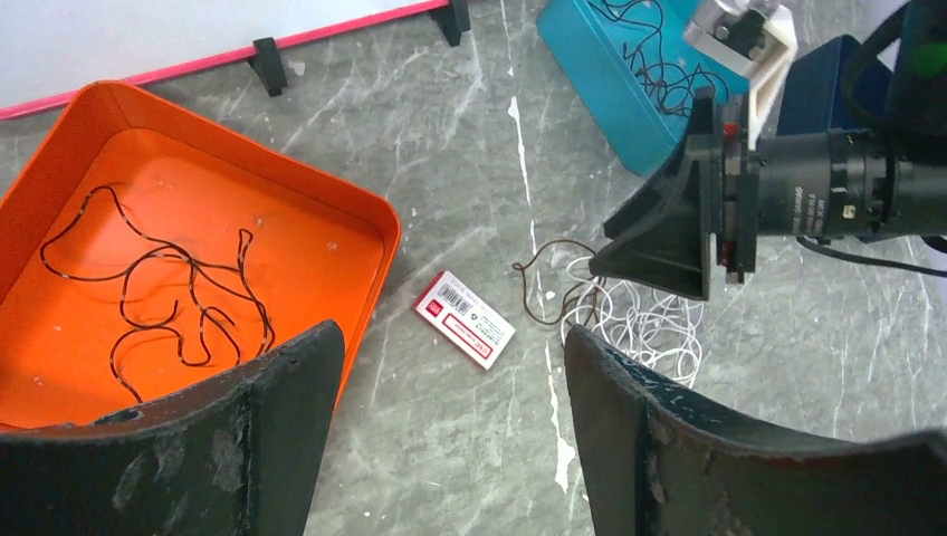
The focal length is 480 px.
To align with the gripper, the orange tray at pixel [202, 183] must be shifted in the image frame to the right.
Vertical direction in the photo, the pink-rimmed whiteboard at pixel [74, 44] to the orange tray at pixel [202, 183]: down.
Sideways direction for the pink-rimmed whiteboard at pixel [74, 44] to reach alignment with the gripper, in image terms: right.
